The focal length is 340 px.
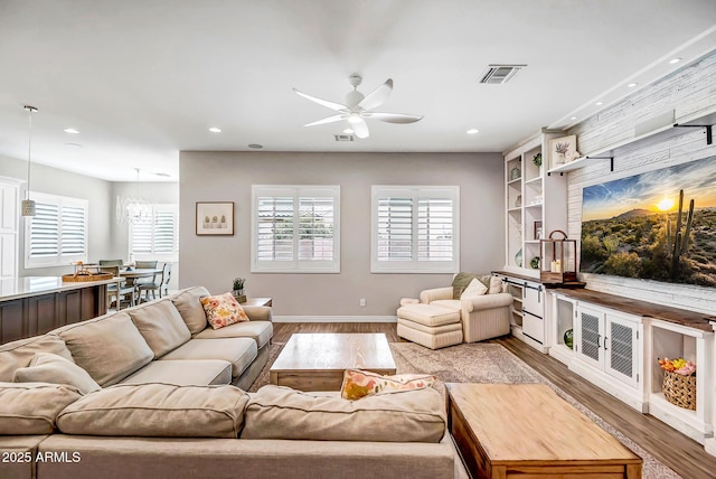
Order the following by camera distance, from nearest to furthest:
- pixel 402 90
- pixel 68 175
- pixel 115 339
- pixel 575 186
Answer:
pixel 115 339 < pixel 402 90 < pixel 575 186 < pixel 68 175

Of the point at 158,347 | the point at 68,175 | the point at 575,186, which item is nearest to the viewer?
the point at 158,347

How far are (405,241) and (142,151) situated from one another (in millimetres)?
4683

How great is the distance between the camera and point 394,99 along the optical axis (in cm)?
359

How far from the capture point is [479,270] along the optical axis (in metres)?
5.73

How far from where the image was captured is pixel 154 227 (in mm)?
8258

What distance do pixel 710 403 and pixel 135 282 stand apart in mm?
7603

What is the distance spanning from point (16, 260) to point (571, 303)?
29.3 feet

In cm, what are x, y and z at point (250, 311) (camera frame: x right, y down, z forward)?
(-123, 82, 385)

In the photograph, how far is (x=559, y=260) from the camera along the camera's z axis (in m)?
4.44

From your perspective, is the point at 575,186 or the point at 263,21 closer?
the point at 263,21

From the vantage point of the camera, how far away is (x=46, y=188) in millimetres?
6719

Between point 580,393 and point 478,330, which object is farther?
point 478,330

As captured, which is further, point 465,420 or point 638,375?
point 638,375

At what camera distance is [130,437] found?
3.56ft

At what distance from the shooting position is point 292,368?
8.29ft

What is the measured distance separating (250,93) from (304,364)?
2.68 m

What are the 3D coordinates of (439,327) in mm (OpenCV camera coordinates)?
(1037, 1123, 4312)

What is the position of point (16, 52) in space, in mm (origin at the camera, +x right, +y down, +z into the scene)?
(-2723, -1493, 2688)

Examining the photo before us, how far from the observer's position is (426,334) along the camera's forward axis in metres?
4.33

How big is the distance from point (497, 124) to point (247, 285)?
177 inches

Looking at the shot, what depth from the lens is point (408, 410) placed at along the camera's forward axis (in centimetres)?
113

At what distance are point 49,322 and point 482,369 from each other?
14.8ft
